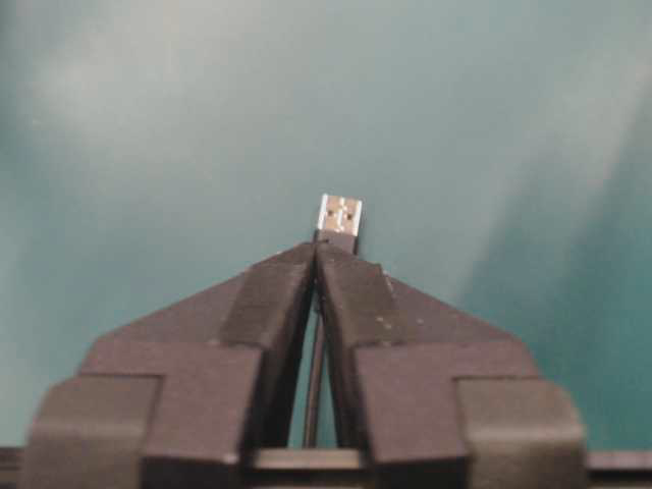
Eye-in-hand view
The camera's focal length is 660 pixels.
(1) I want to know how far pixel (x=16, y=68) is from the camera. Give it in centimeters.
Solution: 21.9 centimeters
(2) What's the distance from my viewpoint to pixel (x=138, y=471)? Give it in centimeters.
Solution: 6.9 centimeters
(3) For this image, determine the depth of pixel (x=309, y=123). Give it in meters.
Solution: 0.230 meters
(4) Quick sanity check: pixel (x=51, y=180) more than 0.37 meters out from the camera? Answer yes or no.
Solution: no
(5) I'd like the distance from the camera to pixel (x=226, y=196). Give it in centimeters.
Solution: 21.3 centimeters
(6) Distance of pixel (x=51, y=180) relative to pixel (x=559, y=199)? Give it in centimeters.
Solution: 17.0 centimeters
